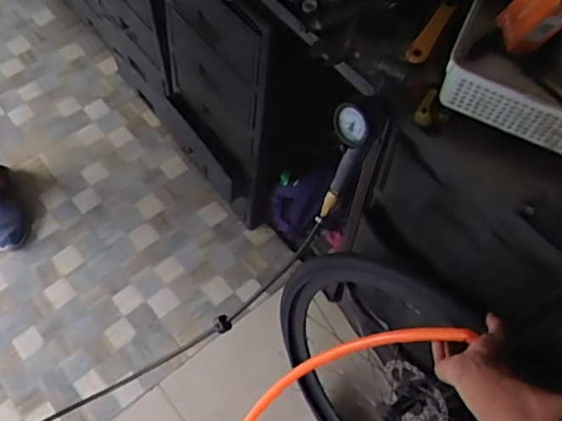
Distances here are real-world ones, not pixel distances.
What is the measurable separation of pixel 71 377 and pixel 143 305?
238mm

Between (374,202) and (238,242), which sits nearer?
(374,202)

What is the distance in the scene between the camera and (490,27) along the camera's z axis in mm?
808

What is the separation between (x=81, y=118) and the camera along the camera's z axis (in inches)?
70.20

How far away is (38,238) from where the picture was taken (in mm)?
1594

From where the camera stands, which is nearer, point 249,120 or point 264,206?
point 249,120

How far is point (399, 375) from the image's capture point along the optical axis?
1104 millimetres

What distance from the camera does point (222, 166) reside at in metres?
1.422

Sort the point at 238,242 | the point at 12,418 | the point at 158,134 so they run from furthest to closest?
the point at 158,134 → the point at 238,242 → the point at 12,418

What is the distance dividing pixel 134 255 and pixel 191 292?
210 mm

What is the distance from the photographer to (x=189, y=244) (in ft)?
5.238

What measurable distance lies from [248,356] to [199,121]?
60.1 cm

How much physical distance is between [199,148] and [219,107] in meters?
0.151

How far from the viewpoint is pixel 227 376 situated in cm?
141.3

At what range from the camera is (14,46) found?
1.887 metres

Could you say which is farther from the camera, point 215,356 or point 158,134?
point 158,134

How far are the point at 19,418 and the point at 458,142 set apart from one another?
1197 mm

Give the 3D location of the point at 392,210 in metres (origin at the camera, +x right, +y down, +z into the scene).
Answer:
(0.190, -0.001, 0.984)

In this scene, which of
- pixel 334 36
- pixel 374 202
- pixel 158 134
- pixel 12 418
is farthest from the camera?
pixel 158 134

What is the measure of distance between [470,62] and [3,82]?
1631mm

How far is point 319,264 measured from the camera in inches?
41.76

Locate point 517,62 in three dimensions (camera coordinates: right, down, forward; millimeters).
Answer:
(320, -201, 786)

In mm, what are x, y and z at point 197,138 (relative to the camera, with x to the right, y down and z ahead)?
(-207, -177, 1433)
